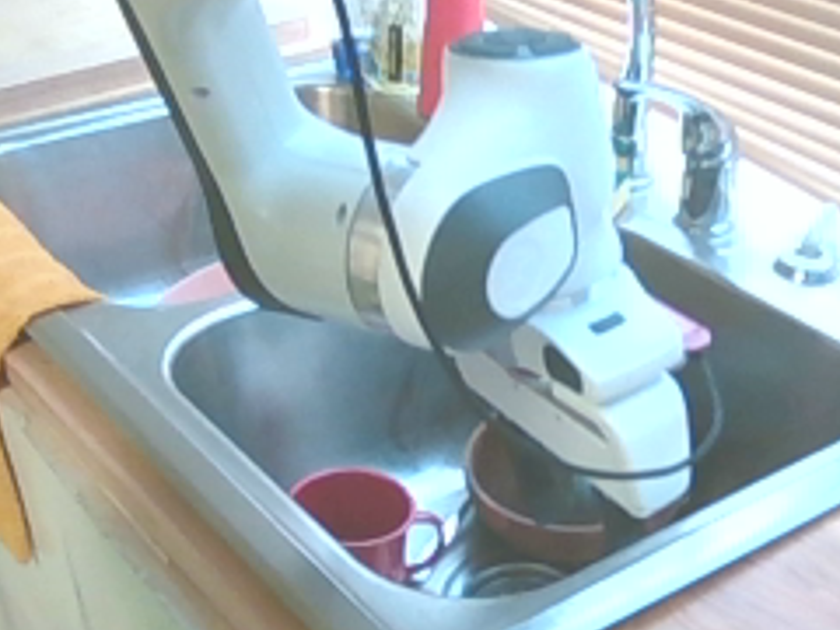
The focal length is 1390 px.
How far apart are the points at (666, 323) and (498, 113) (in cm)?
15.1
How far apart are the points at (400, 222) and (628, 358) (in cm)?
15.1
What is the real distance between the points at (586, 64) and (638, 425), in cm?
18.6
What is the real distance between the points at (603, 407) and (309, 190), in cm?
19.0
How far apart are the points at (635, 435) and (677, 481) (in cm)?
4.5
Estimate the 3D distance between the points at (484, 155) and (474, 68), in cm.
5.2
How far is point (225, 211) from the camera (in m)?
0.676
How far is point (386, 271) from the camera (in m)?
0.645
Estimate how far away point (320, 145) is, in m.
0.679
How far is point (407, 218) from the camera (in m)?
0.635
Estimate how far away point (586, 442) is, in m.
0.791
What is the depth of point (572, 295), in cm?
73.9
